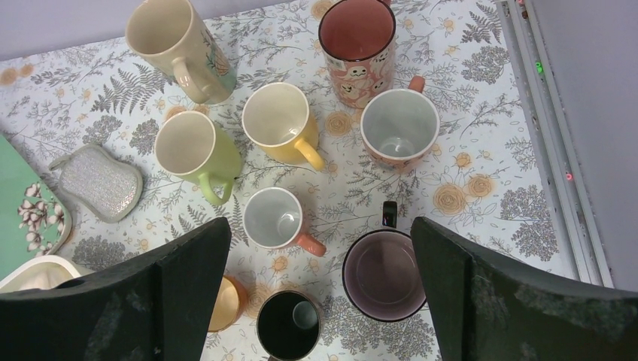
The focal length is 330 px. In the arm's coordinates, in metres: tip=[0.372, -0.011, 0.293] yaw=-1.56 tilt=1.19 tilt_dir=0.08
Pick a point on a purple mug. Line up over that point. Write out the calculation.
Purple mug: pixel (381, 277)
Spot straight below the gripper: (362, 263)
Error right in the picture ≈ 0.021 m
Error up in the picture ≈ -0.016 m
Picture right, in the arm's axes = (cos(yaw), sin(yaw)) = (cos(-1.56), sin(-1.56)) = (0.011, -1.000)
Picture up, in the arm's axes = (-sin(yaw), cos(yaw)) = (1.000, 0.011)
Move = error right × picture right + error up × picture up = 0.021 × (0.011, -1.000) + (-0.016) × (1.000, 0.011) = (-0.016, -0.021) m
Goal = tip + move = (0.372, -0.011) + (-0.016, -0.021) = (0.356, -0.032) m
Length of the move = √((-0.016)² + (-0.021)²) = 0.026 m
Already lined up (within 0.02 m)? 0.026 ≥ 0.02, so no
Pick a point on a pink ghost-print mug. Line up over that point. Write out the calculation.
Pink ghost-print mug: pixel (357, 25)
Spot straight below the gripper: (362, 263)
Error right in the picture ≈ 0.011 m
Error up in the picture ≈ 0.284 m
Picture right, in the arm's axes = (cos(yaw), sin(yaw)) = (cos(-1.56), sin(-1.56)) = (0.011, -1.000)
Picture up, in the arm's axes = (-sin(yaw), cos(yaw)) = (1.000, 0.011)
Move = error right × picture right + error up × picture up = 0.011 × (0.011, -1.000) + 0.284 × (1.000, 0.011) = (0.284, -0.008) m
Goal = tip + move = (0.372, -0.011) + (0.284, -0.008) = (0.656, -0.019) m
Length of the move = √(0.284² + (-0.008)²) = 0.284 m
Already lined up (within 0.02 m)? 0.284 ≥ 0.02, so no
